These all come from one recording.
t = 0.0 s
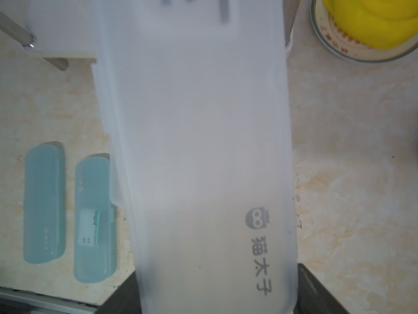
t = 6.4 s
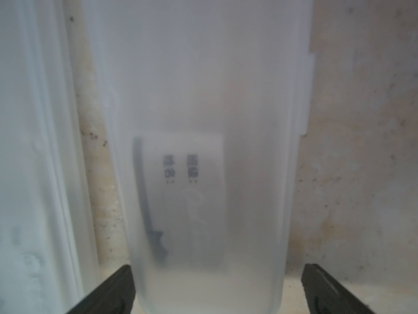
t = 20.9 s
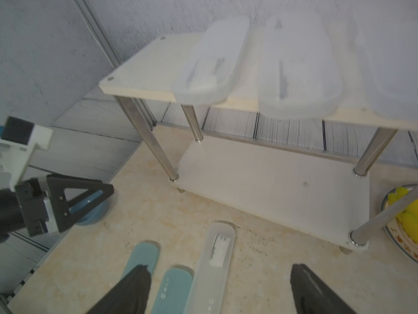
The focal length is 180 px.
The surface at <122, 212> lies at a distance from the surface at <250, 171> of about 42.2 cm.
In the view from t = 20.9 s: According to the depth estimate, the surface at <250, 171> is 46.9 cm from the camera.
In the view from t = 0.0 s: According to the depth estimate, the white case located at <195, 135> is 7.0 cm from the camera.
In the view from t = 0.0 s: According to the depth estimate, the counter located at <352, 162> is 28.1 cm from the camera.
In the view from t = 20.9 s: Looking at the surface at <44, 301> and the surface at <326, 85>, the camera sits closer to the surface at <326, 85>.
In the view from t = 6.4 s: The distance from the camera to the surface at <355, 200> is 8.1 cm.
